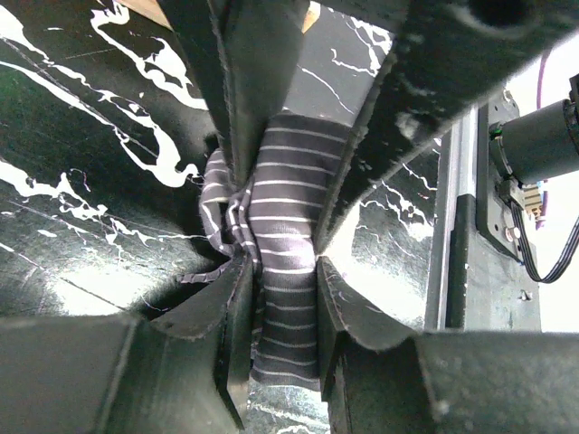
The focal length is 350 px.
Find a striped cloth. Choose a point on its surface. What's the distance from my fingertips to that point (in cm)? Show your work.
Where the fingertips would meet: pixel (286, 266), depth: about 14.9 cm
Striped cloth: pixel (268, 219), depth: about 12.5 cm
Ahead = object depth - fingertip depth = 12.5 - 14.9 = -2.4 cm
Right of the fingertips: about -0.6 cm
Down from the fingertips: about -2.0 cm
Distance = sqrt(ahead^2 + right^2 + down^2) = sqrt((-2.4)^2 + (-0.6)^2 + (-2.0)^2) = 3.2 cm
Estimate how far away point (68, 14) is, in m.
0.137
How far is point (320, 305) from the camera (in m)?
0.108
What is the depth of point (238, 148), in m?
0.117
